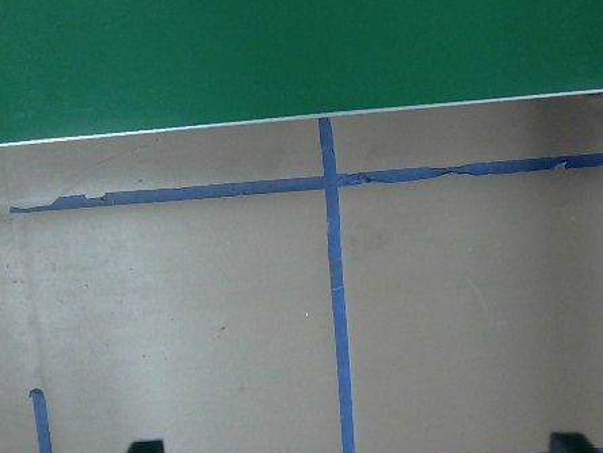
Tell which is farther away: point (453, 15) or point (575, 323). Answer in JSON. -> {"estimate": "point (575, 323)"}
So how far away from us is point (595, 274) in this picture in millimetres? Answer in JSON. -> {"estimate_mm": 495}
Check if point (109, 115) is closer to camera than point (91, 240). Answer in JSON. -> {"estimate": true}
Work out how far point (484, 417) is from the camera's viewpoint. (Unit: millimetres) Answer in JSON. -> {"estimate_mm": 511}
